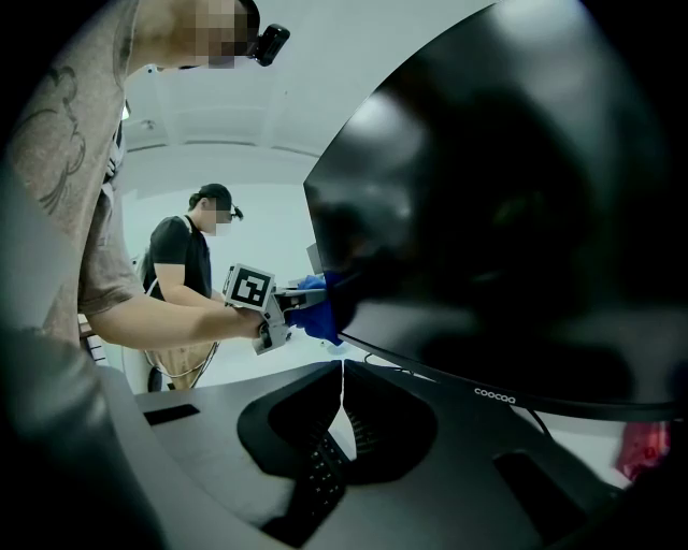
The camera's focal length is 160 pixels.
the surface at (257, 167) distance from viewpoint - 2041 millimeters
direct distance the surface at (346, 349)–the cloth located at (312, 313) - 228 millimeters
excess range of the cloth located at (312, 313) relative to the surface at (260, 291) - 88 millimeters
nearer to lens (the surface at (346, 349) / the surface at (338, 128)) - the surface at (346, 349)
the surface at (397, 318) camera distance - 203 millimeters
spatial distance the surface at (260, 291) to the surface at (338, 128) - 3241 millimeters
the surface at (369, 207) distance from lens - 193 millimeters
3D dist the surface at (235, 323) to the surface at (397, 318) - 271 millimeters
